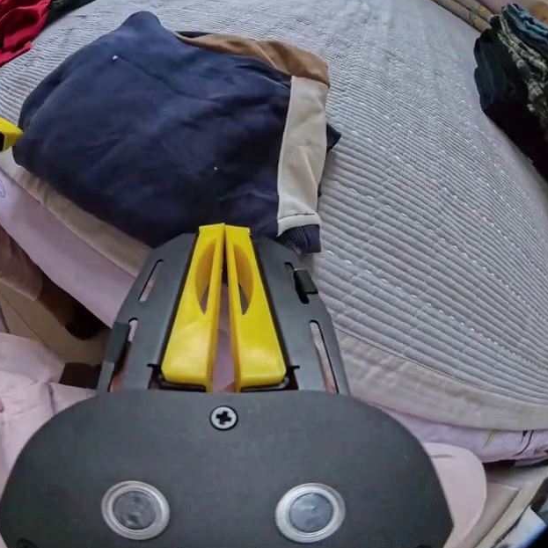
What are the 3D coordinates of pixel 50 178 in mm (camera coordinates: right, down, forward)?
(-189, -74, 141)

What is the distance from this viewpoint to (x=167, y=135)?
0.495ft

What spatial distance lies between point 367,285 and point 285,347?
14.6cm

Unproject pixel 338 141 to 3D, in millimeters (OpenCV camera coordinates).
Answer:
(65, -121, 209)

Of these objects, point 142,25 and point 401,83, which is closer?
point 142,25

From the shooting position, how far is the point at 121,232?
16.9 centimetres

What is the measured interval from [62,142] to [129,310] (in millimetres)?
181

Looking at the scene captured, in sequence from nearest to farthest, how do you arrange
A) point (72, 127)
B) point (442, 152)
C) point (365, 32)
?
point (72, 127)
point (442, 152)
point (365, 32)

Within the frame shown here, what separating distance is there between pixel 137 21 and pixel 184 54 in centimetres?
9.9

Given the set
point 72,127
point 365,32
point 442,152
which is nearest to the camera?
point 72,127

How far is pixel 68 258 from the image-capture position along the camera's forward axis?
165 millimetres

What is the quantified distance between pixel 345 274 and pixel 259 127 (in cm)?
13.2

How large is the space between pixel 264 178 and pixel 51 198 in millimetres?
205

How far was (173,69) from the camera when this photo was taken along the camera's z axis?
0.161 meters

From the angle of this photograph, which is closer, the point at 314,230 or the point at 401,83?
the point at 314,230

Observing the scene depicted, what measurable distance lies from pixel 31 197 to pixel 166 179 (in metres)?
0.168

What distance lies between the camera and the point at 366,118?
0.777 feet

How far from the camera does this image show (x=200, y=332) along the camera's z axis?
71 millimetres

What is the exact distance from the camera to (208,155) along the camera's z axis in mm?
157

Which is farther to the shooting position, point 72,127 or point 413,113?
point 413,113

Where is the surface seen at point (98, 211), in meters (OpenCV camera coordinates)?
(-0.136, -0.044, 0.154)

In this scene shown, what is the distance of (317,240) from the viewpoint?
17.8cm

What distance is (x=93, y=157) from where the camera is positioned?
14.0cm
